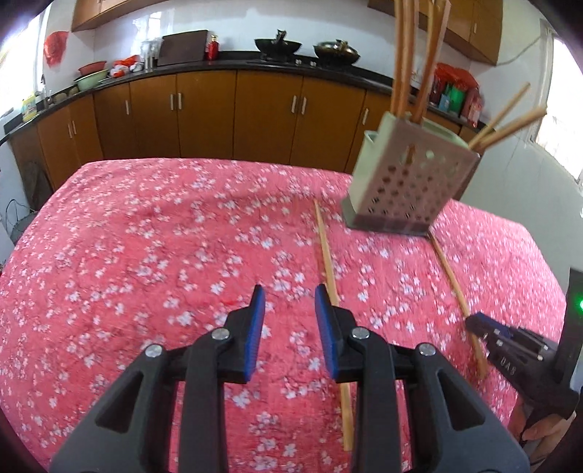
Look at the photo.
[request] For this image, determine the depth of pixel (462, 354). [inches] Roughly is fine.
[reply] 6
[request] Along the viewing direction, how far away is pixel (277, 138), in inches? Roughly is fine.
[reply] 48
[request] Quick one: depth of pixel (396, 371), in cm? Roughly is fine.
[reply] 6
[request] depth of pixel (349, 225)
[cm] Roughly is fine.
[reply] 25
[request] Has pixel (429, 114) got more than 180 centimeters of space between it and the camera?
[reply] nope
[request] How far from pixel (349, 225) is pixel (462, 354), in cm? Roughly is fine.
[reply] 19
